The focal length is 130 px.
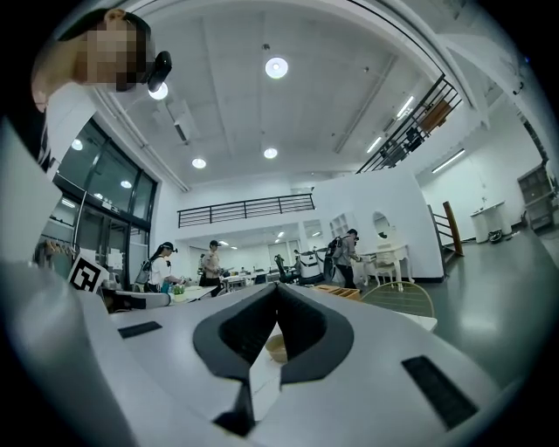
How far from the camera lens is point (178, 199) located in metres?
5.223

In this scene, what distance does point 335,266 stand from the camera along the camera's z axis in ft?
7.610

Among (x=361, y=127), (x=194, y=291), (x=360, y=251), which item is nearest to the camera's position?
(x=194, y=291)

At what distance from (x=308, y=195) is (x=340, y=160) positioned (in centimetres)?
318.1

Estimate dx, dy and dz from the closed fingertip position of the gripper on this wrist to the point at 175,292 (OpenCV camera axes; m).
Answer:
(-1.066, 0.682, 0.944)

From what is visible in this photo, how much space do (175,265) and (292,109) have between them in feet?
25.266

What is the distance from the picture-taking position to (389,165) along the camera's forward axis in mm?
3451

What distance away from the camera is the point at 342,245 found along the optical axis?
2.261 meters

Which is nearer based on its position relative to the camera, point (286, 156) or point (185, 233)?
point (185, 233)

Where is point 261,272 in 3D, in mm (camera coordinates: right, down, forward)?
(-469, 1381, 3341)

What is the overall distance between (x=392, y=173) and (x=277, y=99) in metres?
4.407

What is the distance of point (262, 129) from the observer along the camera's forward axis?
189.43 inches

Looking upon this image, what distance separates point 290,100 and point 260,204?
4297 mm

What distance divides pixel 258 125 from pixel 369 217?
514.4cm

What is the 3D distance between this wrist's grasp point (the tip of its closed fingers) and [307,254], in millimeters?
4471

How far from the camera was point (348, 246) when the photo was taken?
7.328ft

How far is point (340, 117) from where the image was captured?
181.89 inches

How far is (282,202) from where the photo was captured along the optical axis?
230.66 inches

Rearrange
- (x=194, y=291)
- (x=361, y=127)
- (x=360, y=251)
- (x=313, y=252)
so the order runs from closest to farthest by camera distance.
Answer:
(x=194, y=291), (x=360, y=251), (x=313, y=252), (x=361, y=127)

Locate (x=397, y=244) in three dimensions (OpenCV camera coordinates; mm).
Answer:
(2341, 476, 2065)

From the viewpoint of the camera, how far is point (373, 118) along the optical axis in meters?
4.456

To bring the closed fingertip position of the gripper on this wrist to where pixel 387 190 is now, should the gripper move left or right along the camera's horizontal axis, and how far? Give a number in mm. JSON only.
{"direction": "right", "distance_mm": 2220}

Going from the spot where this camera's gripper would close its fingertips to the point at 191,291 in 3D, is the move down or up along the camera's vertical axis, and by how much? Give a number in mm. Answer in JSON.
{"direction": "down", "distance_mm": 985}

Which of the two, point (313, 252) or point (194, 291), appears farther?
point (313, 252)

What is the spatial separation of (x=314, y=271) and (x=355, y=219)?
6.973 ft

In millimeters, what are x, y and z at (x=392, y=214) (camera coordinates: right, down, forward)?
(2274, -131, 2166)

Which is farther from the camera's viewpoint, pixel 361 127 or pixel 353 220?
pixel 361 127
